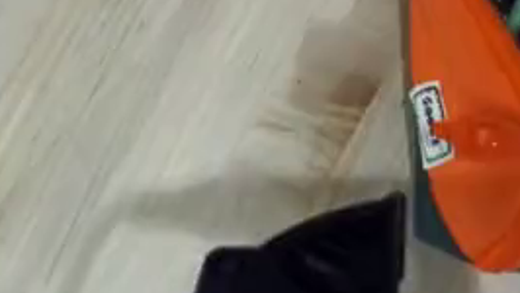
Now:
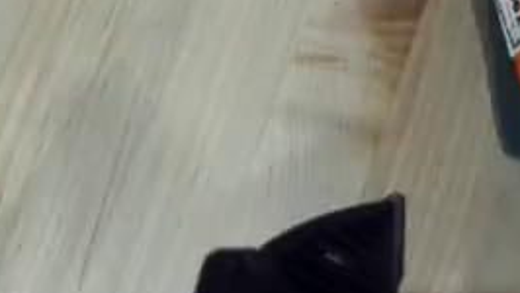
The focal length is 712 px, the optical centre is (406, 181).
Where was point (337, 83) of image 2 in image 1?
[287, 150]
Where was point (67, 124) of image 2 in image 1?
[55, 143]
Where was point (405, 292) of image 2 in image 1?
out of view
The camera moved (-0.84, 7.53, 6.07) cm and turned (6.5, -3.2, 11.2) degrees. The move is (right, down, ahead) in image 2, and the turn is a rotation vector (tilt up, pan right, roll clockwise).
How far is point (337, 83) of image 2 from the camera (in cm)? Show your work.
Same point in image 1: (287, 150)
Lens distortion: small
With the camera's turn undone = (287, 150) rotated by (-6.5, 3.2, -11.2) degrees = (331, 250)
Parallax in y = 250 − 83 = 167 px
Pixels from centre = 250 − 181 = 69 px
Depth = (focal length × move down − pixels from centre × move ahead) / parallax = (712 × 7.53 − 69 × 6.07) / 167 = (5361.36 − 418.83) / 167 = 4942.53 / 167 = 29.6 cm
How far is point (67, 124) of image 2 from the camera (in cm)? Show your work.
Same point in image 1: (55, 143)
Lens distortion: small
With the camera's turn undone = (55, 143) rotated by (-6.5, 3.2, -11.2) degrees = (108, 287)
Parallax in y = 287 − 124 = 163 px
Pixels from centre = 287 − 181 = 106 px
Depth = (focal length × move down − pixels from centre × move ahead) / parallax = (712 × 7.53 − 106 × 6.07) / 163 = (5361.36 − 643.42) / 163 = 4717.94 / 163 = 28.9 cm
